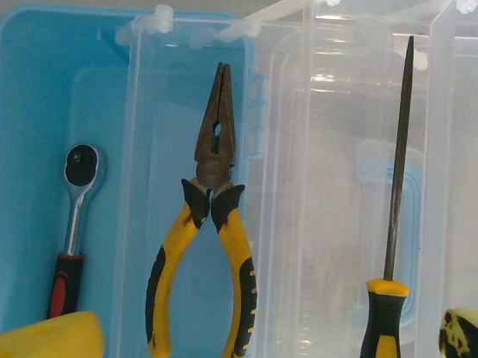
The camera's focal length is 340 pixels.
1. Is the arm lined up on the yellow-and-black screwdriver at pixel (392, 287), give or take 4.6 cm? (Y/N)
N
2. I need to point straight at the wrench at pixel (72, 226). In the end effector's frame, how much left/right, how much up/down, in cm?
14.9 cm left; 6.0 cm down
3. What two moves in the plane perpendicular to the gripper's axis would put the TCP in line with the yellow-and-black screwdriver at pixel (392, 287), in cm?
5.4 cm right; 2.8 cm down
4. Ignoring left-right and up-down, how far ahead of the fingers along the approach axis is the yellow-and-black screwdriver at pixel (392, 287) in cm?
5.0 cm
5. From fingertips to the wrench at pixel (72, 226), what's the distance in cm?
22.3 cm
